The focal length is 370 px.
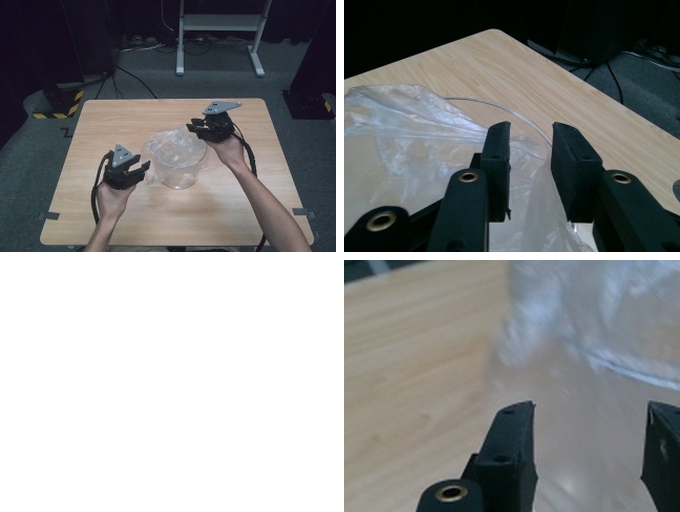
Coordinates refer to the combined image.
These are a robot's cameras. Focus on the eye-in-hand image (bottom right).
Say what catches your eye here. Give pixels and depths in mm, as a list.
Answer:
- plastic bag (602, 490): 258 mm

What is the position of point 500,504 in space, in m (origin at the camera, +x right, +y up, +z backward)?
(-0.002, -0.024, -0.074)

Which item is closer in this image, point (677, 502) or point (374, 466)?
point (677, 502)

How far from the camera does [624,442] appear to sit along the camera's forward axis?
0.28 meters

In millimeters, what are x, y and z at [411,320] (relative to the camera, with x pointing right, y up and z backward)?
(-104, 68, -411)

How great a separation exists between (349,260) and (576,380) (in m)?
1.78

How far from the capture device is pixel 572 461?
0.28 metres

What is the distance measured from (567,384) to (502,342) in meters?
0.08

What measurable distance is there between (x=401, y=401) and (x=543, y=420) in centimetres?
12.5

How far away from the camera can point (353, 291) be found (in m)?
0.46

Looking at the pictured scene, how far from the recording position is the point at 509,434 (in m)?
0.09

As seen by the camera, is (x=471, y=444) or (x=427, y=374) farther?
(x=427, y=374)

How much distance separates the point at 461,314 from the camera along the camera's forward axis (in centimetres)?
41.6

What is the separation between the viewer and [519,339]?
37.4cm

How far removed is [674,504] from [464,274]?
432 mm

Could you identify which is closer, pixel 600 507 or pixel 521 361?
pixel 600 507

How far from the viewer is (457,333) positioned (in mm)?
393

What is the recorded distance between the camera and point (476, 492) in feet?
0.22
